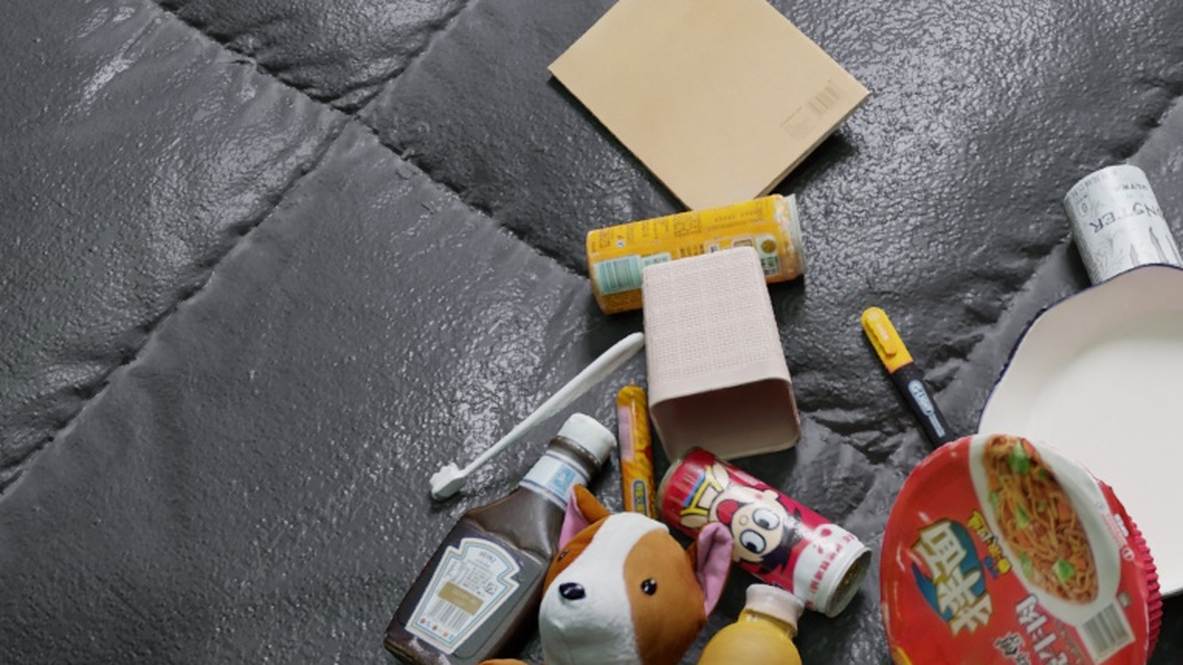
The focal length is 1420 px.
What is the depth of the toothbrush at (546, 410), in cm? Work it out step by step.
Edge pixels: (430, 494), (641, 333)
Real size parallel to the image plane ≈ 17.6 cm
Apparent size = √((641 − 430)² + (494 − 333)²) = 265 px
Distance from the camera = focal length × real size / apparent size = 1420 × 17.6 / 265 = 94.3 cm
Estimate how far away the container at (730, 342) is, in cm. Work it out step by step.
Edge pixels: (691, 257), (732, 460)
Real size parallel to the image plane ≈ 13.5 cm
Apparent size = √((732 − 691)² + (460 − 257)²) = 207 px
Distance from the camera = focal length × real size / apparent size = 1420 × 13.5 / 207 = 92.6 cm
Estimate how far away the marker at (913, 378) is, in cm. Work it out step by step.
Edge pixels: (866, 308), (945, 443)
Real size parallel to the image plane ≈ 10.3 cm
Apparent size = √((945 − 866)² + (443 − 308)²) = 156 px
Distance from the camera = focal length × real size / apparent size = 1420 × 10.3 / 156 = 93.8 cm
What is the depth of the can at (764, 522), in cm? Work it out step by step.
Edge pixels: (664, 474), (860, 588)
Real size parallel to the image plane ≈ 14.1 cm
Apparent size = √((860 − 664)² + (588 − 474)²) = 227 px
Distance from the camera = focal length × real size / apparent size = 1420 × 14.1 / 227 = 88.2 cm
